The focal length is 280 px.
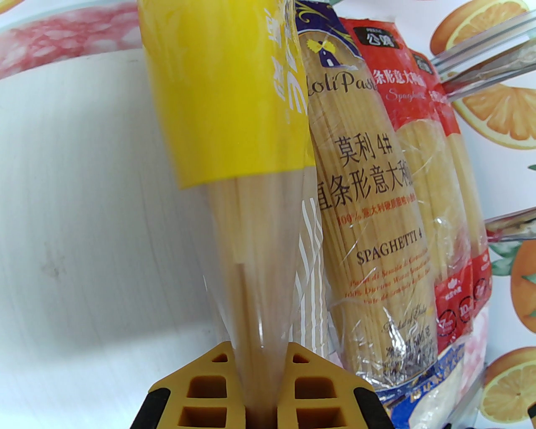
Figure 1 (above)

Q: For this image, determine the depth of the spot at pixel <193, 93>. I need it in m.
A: 0.057 m
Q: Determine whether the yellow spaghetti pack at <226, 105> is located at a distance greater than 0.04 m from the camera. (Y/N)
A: Y
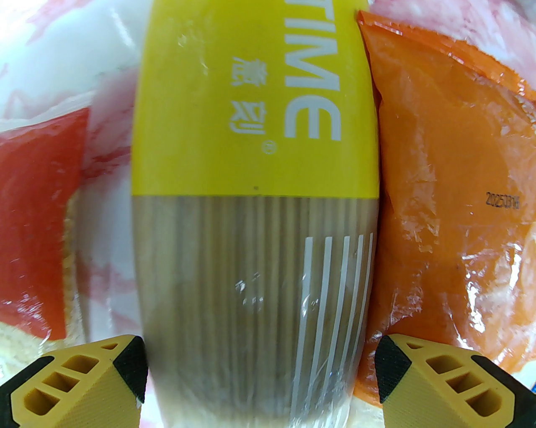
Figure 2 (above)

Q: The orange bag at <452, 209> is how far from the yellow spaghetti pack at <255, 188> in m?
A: 0.055 m
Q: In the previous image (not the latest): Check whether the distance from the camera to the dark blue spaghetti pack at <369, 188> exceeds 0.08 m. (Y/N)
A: Y
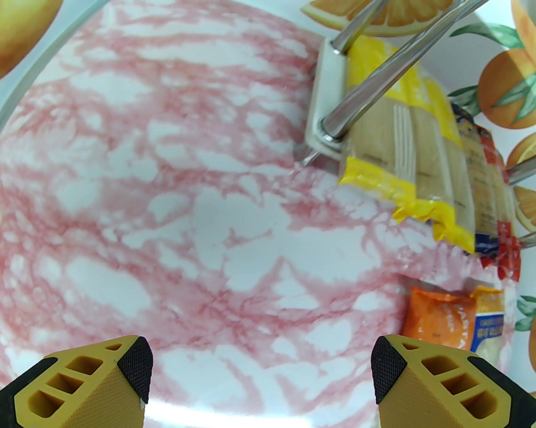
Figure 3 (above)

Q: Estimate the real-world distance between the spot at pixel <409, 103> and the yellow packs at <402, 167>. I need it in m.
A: 0.111 m
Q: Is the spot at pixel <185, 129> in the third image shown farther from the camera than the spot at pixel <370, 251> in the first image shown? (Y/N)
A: Y
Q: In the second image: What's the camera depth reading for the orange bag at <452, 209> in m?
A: 0.064 m
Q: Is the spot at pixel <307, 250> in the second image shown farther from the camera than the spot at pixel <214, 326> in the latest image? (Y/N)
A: N
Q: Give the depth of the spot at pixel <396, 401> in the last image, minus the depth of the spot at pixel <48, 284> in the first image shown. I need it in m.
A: -0.028 m
